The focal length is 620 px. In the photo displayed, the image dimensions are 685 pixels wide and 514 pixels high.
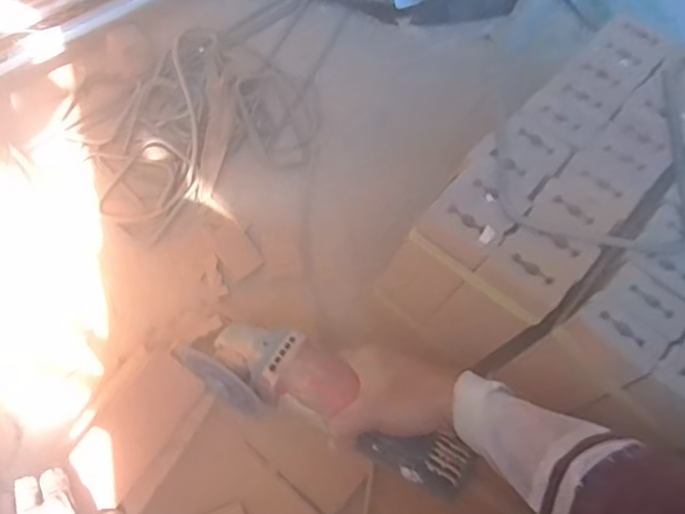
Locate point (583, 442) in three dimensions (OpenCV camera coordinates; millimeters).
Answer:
(155, 124, 444)

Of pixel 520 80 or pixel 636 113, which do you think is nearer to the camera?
pixel 636 113

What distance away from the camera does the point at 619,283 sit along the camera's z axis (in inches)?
21.50

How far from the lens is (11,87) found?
2.726 feet

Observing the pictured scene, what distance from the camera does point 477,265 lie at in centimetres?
54.4

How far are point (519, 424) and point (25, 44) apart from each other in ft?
2.511

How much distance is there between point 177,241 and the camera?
2.362 feet

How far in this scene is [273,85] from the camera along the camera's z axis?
0.839 m

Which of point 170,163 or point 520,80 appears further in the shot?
point 520,80

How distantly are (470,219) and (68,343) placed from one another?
0.441 meters

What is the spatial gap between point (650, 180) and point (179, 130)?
0.509 metres

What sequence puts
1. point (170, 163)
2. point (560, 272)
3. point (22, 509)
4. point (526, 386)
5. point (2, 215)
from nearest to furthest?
point (22, 509)
point (560, 272)
point (526, 386)
point (2, 215)
point (170, 163)

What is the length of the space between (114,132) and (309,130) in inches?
9.99

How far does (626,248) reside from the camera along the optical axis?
0.553 meters

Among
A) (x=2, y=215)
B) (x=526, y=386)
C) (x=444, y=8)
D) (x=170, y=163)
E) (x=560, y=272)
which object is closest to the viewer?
(x=560, y=272)

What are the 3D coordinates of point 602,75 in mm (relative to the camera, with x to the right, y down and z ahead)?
(239, -172, 646)

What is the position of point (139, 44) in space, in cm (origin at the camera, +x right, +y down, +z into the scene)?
(-27.2, -28.2, 79.1)

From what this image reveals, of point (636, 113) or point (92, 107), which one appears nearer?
point (636, 113)

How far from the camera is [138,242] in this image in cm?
71.5

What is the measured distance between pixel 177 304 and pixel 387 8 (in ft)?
1.801

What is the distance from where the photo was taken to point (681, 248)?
0.567m

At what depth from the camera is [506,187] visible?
1.868 ft

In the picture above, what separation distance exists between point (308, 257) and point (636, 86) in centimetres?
37.2
